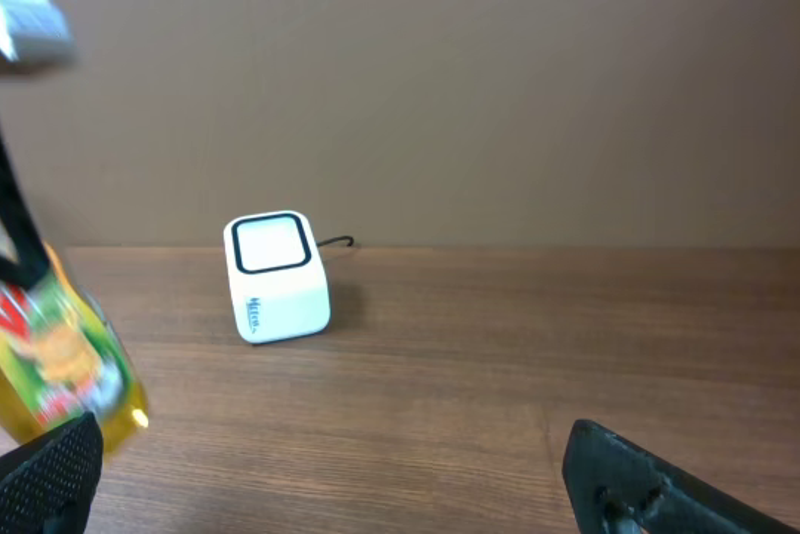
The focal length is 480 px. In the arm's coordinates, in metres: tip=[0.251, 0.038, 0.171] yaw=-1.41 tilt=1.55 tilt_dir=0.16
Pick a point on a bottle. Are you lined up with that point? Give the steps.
Bottle: pixel (30, 341)
Spot straight below the gripper: below the image
Error right in the image ≈ -0.137 m
Error up in the image ≈ 0.103 m
Image right, in the arm's axes = (cos(yaw), sin(yaw)) = (cos(-1.41), sin(-1.41)) = (0.160, -0.987)
Image up, in the arm's axes = (-sin(yaw), cos(yaw)) = (0.987, 0.160)
Move = error right × image right + error up × image up = -0.137 × (0.160, -0.987) + 0.103 × (0.987, 0.160) = (0.080, 0.152) m
New position = tip + move = (0.251, 0.038) + (0.080, 0.152) = (0.331, 0.190) m
Length of the move = √(0.080² + 0.152²) = 0.172 m
Lined up (within 0.02 m)? 0.172 ≥ 0.02, so no
